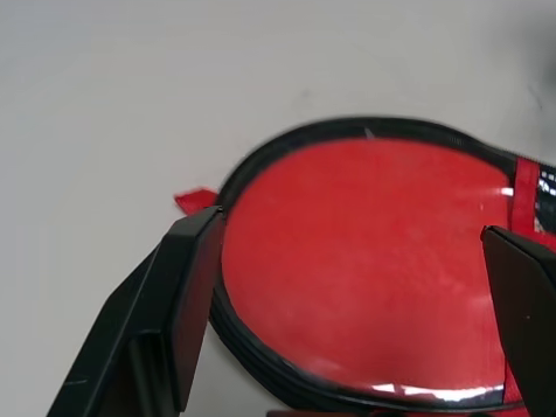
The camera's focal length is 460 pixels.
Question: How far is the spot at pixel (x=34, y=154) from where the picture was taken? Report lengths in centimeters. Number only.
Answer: 30.3

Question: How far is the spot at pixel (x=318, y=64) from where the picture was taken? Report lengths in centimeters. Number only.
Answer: 34.2

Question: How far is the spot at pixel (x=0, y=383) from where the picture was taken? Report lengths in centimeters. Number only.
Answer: 22.3

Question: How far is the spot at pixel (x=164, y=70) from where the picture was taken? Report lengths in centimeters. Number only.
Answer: 34.5

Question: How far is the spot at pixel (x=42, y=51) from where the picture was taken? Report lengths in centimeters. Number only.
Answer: 36.9

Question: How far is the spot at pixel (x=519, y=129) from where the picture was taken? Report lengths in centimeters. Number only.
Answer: 29.6

